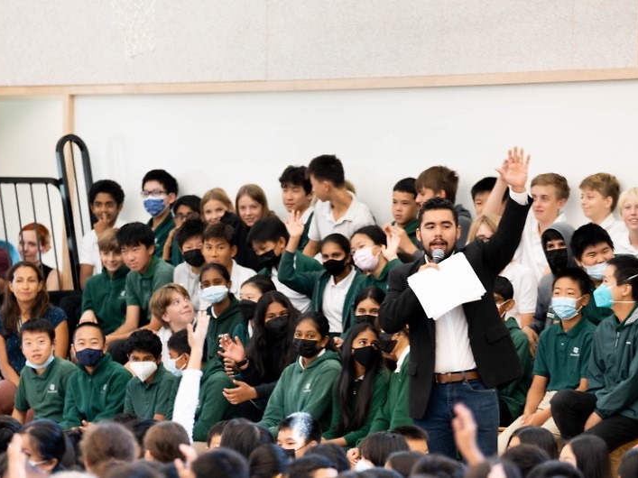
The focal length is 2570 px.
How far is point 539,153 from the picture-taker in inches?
567

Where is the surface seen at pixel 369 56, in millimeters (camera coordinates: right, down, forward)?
(309, -1119, 15713)

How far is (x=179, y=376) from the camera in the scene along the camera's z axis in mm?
12727

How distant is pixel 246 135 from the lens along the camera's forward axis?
16631mm

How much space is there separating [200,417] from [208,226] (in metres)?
2.04

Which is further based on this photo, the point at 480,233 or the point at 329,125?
the point at 329,125

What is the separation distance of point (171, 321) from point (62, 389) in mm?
805

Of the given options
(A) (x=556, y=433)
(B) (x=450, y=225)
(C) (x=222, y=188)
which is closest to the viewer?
(B) (x=450, y=225)

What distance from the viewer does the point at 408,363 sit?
32.1 feet

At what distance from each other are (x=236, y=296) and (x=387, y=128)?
1884 millimetres

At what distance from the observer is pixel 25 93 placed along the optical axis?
18.4 m

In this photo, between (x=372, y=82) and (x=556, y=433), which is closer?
(x=556, y=433)

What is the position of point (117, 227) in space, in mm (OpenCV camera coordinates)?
(-1286, -72, 16409)

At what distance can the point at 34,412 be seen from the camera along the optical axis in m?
13.3

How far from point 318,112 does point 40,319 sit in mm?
3218

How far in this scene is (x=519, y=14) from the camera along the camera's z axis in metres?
14.7

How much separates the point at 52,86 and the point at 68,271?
131 cm

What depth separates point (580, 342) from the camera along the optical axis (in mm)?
11862

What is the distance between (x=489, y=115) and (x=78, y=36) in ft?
13.7

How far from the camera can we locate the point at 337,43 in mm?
15943

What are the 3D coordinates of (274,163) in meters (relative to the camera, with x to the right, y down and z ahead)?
(-0.28, -0.48, 16.32)

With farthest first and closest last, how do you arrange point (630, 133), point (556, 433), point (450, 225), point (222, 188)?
point (222, 188), point (630, 133), point (556, 433), point (450, 225)

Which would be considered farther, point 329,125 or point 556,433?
point 329,125
